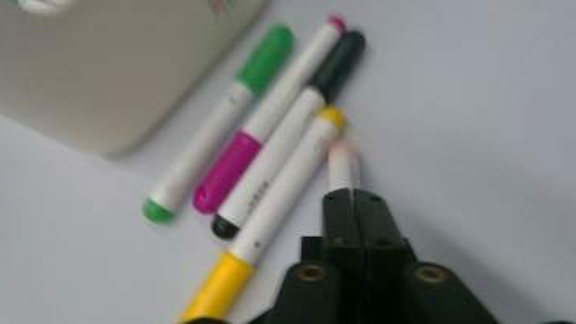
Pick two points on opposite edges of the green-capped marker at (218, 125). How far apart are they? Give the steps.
Physical size ≈ 13.4 cm
Edges: (152, 219), (288, 29)
Apparent size = √((288 - 152)² + (219 - 29)²) = 234 px
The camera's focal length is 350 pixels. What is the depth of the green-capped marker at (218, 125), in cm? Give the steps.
Depth = focal length · physical size / apparent size = 350 · 13.4 / 234 = 20.0 cm
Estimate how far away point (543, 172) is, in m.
0.160
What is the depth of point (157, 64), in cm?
18.3
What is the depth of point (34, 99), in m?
0.152
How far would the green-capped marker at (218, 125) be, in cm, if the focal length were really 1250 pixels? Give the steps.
Depth = focal length · physical size / apparent size = 1250 · 13.4 / 234 = 71.6 cm
